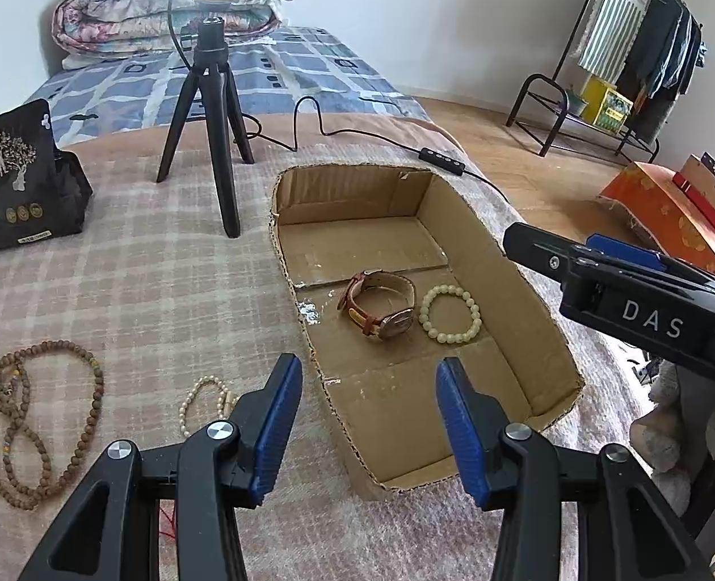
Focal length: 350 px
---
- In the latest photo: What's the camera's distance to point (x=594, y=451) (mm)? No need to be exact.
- Roughly 230 mm from the viewpoint.
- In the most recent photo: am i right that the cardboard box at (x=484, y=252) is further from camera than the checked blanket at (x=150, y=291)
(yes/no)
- yes
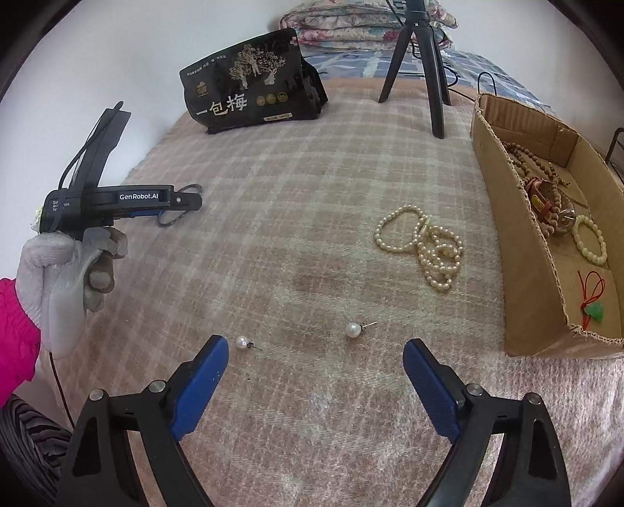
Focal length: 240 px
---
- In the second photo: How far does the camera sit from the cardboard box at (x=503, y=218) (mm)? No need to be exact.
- 126 mm or so.
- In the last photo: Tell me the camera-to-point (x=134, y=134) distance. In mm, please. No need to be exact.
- It's about 372 mm away.
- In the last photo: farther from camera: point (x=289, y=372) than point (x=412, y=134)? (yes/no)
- no
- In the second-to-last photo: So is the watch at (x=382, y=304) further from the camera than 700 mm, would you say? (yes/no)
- no
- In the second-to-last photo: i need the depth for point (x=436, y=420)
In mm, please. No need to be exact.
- Its depth is about 230 mm.
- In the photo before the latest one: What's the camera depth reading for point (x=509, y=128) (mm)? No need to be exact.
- About 1671 mm from the camera.
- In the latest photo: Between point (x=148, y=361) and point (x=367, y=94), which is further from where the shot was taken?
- That would be point (x=367, y=94).
